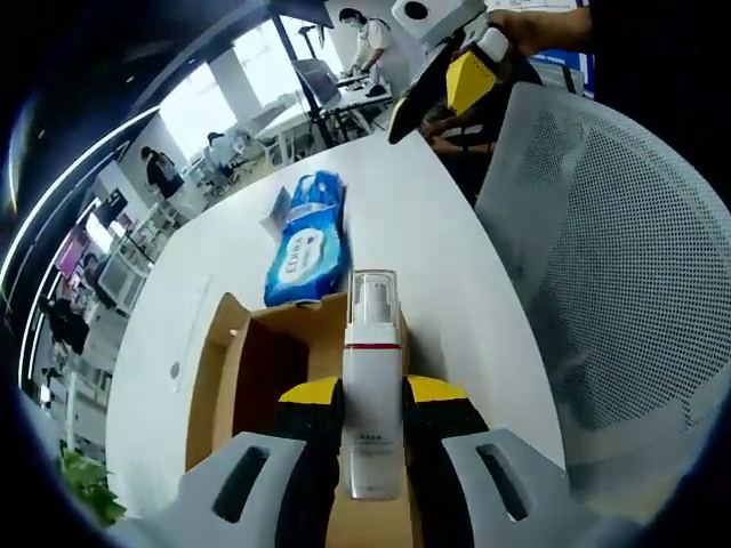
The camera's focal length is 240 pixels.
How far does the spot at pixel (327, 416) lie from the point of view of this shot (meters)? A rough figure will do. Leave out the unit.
0.07
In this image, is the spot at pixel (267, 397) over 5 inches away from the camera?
Yes.
